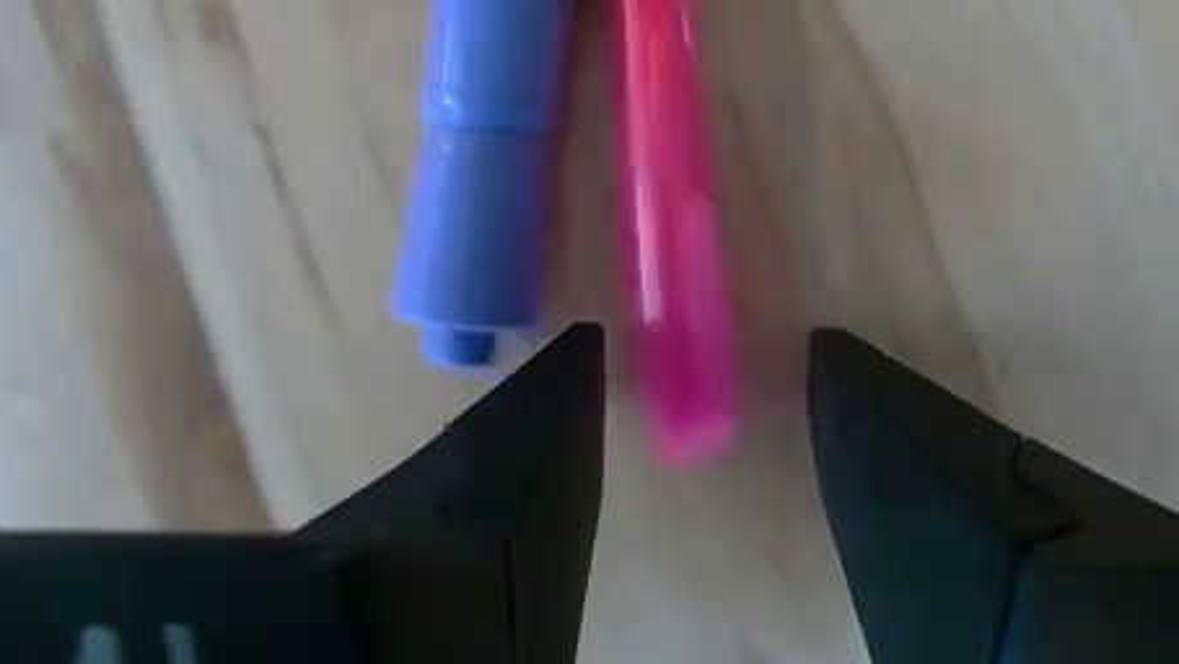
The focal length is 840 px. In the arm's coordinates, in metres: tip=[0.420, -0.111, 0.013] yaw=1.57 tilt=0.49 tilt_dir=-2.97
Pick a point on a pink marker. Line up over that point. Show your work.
Pink marker: pixel (682, 361)
Going straight down, the gripper lands at: (723, 372)
Gap right in the image ~ -0.005 m
Gap up in the image ~ 0.001 m
Image right, in the arm's axes = (cos(yaw), sin(yaw)) = (cos(1.57), sin(1.57)) = (0.001, 1.000)
Image up, in the arm's axes = (-sin(yaw), cos(yaw)) = (-1.000, 0.001)
Move = gap right * image right + gap up * image up = -0.005 * (0.001, 1.000) + 0.001 * (-1.000, 0.001) = (-0.001, -0.005) m
Goal = tip + move = (0.420, -0.111) + (-0.001, -0.005) = (0.419, -0.116) m
Distance to move = sqrt((-0.001)**2 + (-0.005)**2) = 0.005 m
Lined up to begin with (within 0.02 m)? 0.005 < 0.02, so yes
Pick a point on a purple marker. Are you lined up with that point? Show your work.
Purple marker: pixel (470, 260)
Going straight down, the gripper lands at: (723, 372)
Gap right in the image ~ -0.030 m
Gap up in the image ~ 0.013 m
Image right, in the arm's axes = (cos(yaw), sin(yaw)) = (cos(1.57), sin(1.57)) = (0.001, 1.000)
Image up, in the arm's axes = (-sin(yaw), cos(yaw)) = (-1.000, 0.001)
Move = gap right * image right + gap up * image up = -0.030 * (0.001, 1.000) + 0.013 * (-1.000, 0.001) = (-0.013, -0.030) m
Goal = tip + move = (0.420, -0.111) + (-0.013, -0.030) = (0.407, -0.141) m
Distance to move = sqrt((-0.013)**2 + (-0.030)**2) = 0.033 m
Lined up (within 0.02 m)? 0.033 >= 0.02, so no
